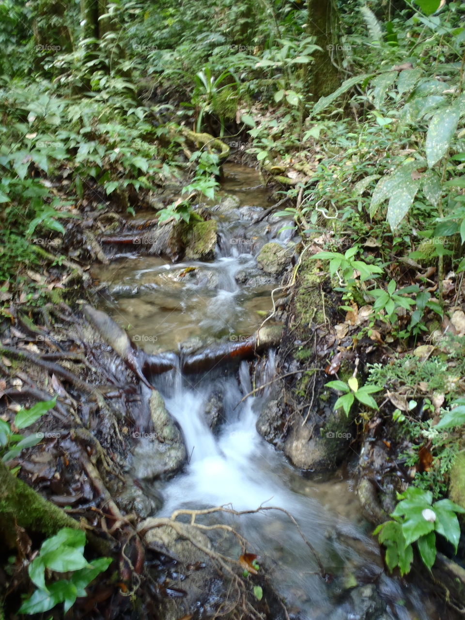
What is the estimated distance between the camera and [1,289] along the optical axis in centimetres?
382

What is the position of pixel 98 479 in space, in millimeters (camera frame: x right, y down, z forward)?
(-933, 1183, 2826)

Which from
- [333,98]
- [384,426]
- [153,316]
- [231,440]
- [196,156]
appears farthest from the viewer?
[196,156]

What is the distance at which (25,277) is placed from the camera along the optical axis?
4.08 meters

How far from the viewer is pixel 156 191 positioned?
21.9 feet

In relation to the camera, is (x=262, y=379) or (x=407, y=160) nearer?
(x=407, y=160)

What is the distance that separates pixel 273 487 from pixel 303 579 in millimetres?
789

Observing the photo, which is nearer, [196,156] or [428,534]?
[428,534]

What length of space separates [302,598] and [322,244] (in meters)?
3.03

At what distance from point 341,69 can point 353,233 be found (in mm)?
3866

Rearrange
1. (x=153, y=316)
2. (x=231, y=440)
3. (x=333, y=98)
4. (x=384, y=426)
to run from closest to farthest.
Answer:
(x=333, y=98)
(x=384, y=426)
(x=231, y=440)
(x=153, y=316)

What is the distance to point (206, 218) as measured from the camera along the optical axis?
243 inches

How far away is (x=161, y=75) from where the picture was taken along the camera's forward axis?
8.64 metres

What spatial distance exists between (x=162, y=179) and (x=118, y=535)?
560 centimetres

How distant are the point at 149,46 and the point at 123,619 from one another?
37.4 ft

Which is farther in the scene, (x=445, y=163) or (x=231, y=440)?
(x=231, y=440)

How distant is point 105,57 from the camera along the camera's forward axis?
712cm

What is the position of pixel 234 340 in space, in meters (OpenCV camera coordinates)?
(0.02, 0.32, 4.24)

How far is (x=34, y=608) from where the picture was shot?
1.75 m

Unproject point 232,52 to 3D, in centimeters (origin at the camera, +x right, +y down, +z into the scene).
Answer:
(1, -550, 867)

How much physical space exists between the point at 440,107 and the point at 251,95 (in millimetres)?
6588

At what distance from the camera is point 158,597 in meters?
2.49

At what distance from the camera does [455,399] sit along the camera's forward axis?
2785 mm
